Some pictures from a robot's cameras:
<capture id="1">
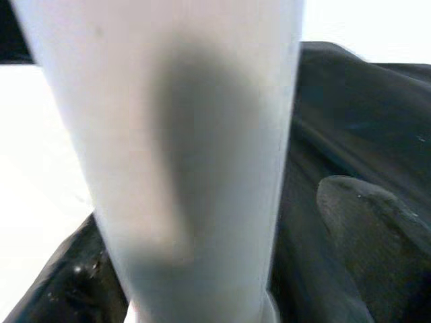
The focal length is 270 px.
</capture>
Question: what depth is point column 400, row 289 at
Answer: 6.3 cm, roughly.

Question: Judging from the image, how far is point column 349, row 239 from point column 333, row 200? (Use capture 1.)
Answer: It comes to 1.2 cm.

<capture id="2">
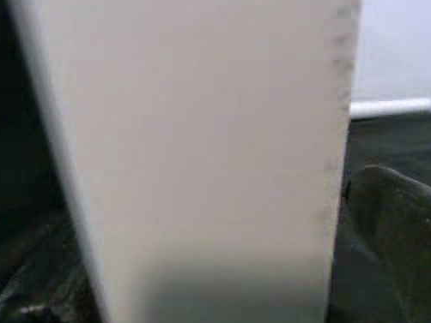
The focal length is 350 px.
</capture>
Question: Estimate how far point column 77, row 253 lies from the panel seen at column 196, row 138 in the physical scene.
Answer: Estimated: 3.3 cm.

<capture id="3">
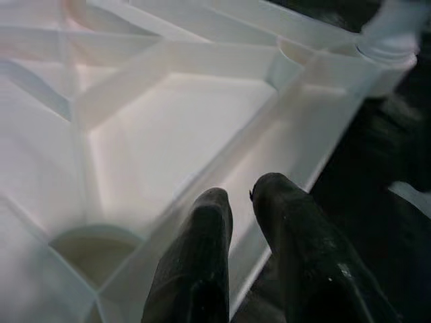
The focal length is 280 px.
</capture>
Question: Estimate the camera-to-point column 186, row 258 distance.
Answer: It's about 6.2 cm away.

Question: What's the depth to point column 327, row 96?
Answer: Somewhere near 19.7 cm.

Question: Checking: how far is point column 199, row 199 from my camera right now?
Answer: 8.6 cm from the camera.

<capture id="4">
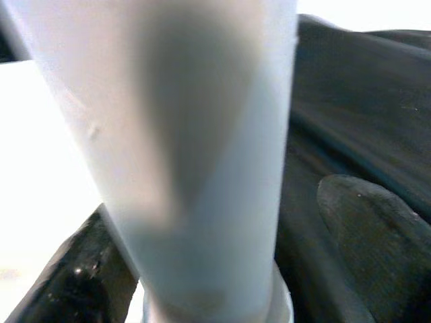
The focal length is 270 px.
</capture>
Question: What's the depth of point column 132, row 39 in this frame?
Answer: 5.9 cm.

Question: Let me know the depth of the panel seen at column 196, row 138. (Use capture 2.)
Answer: About 5.4 cm from the camera.

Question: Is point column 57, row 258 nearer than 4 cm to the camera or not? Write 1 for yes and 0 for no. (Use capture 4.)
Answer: 0

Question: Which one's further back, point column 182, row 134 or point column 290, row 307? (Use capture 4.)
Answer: point column 290, row 307

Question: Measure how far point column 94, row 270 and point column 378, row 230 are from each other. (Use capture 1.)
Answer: approx 6.9 cm

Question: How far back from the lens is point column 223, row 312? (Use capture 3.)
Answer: Close to 6.1 cm.

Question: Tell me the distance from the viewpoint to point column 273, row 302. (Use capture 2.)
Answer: The depth is 6.4 cm.

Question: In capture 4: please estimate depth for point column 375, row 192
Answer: Roughly 7.5 cm.

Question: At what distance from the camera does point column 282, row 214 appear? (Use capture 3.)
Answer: It's roughly 7.4 cm from the lens.

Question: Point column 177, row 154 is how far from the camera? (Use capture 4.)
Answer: The depth is 6.2 cm.

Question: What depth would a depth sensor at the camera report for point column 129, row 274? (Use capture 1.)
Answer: About 6.7 cm from the camera.

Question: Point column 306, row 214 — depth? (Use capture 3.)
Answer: Roughly 6.9 cm.

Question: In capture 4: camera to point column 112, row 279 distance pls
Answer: That's 6.5 cm.

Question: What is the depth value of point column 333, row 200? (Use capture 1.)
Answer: Looks like 8.1 cm.

